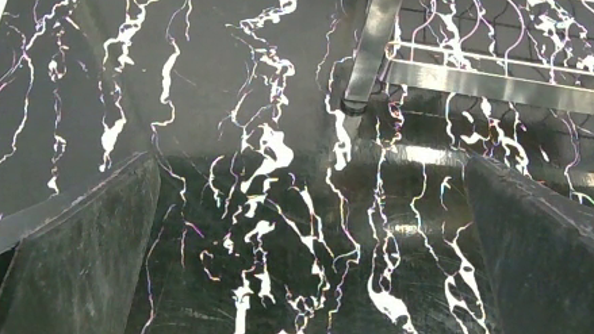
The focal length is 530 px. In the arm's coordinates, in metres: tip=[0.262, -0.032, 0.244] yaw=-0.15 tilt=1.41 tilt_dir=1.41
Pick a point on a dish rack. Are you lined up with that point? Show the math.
Dish rack: at (556, 25)
Spot straight below the gripper: (285, 312)
Offset right in the image ≈ 0.248 m
Offset up in the image ≈ 0.266 m
Image right, in the arm's axes = (cos(yaw), sin(yaw)) = (cos(-0.15), sin(-0.15)) = (0.989, -0.149)
Image up, in the arm's axes = (-sin(yaw), cos(yaw)) = (0.149, 0.989)
Move = offset right · image right + offset up · image up = 0.248 · (0.989, -0.149) + 0.266 · (0.149, 0.989) = (0.285, 0.226) m
New position = tip + move = (0.262, -0.032) + (0.285, 0.226) = (0.547, 0.194) m
Distance to move = √(0.285² + 0.226²) = 0.364 m
Lined up (within 0.02 m)? 0.364 ≥ 0.02, so no
